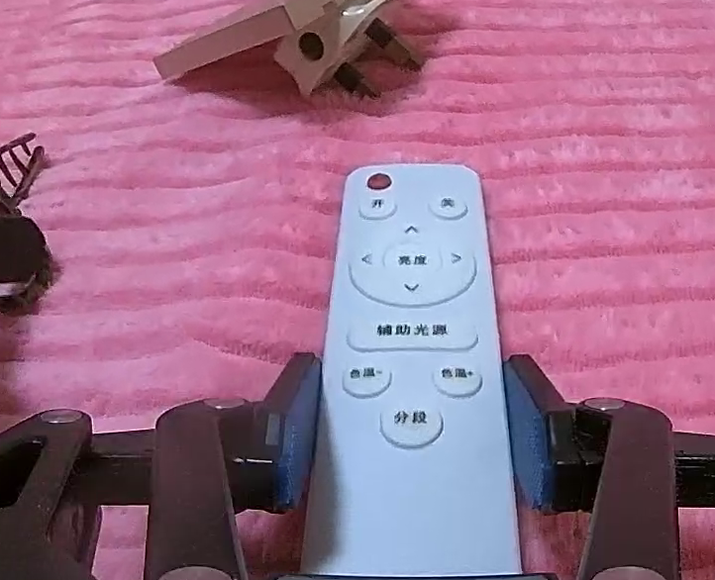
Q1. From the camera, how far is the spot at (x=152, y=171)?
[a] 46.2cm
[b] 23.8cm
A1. b

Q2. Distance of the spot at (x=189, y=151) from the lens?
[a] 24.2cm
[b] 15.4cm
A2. a

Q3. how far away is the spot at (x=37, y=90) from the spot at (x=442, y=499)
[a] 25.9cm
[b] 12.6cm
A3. a

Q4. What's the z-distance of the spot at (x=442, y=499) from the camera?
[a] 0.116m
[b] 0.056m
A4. a

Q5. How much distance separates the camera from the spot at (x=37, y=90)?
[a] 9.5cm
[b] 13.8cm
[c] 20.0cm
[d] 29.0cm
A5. d

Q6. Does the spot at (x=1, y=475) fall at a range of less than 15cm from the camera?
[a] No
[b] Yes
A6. b

